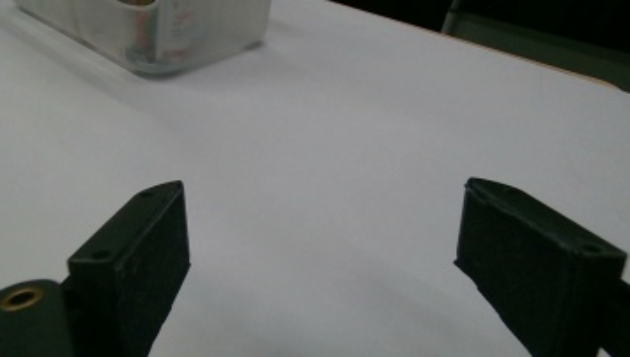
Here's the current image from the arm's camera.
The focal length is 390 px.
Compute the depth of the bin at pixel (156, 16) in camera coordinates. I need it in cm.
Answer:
23.3 cm.
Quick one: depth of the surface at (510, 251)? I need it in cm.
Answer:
8.4 cm.
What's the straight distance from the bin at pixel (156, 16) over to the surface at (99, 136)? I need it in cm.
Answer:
8.4 cm.
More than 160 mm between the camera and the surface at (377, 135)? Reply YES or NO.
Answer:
YES.
